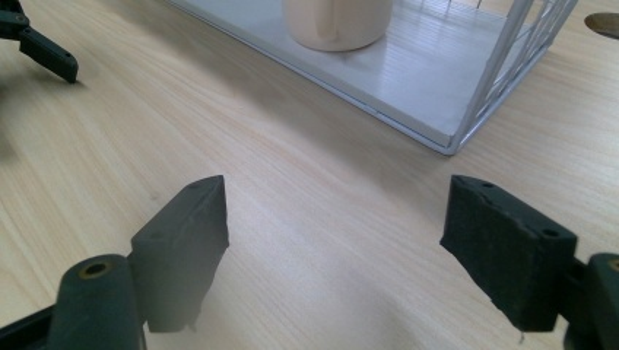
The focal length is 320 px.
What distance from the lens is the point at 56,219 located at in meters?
0.18

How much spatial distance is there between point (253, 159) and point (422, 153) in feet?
0.34

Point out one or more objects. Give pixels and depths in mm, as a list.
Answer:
- mug (336, 22): 214 mm

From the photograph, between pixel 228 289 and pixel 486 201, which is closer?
pixel 486 201

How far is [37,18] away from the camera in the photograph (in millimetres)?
331

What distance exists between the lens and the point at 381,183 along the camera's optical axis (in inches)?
7.19

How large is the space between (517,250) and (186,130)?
0.660 feet

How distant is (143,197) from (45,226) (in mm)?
53

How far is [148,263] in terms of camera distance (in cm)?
6.5

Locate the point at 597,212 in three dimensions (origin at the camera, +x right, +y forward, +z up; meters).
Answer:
(0.151, 0.165, -0.020)

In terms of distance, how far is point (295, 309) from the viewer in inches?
5.58

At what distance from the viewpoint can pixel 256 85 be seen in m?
0.24

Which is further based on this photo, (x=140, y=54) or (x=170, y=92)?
(x=140, y=54)

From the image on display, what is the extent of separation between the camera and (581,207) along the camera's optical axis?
167mm

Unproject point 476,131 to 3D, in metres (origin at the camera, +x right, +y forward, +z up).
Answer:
(0.107, 0.202, 0.027)

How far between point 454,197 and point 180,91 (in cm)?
21.8

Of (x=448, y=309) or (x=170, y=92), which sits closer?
(x=448, y=309)

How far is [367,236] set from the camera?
0.16m
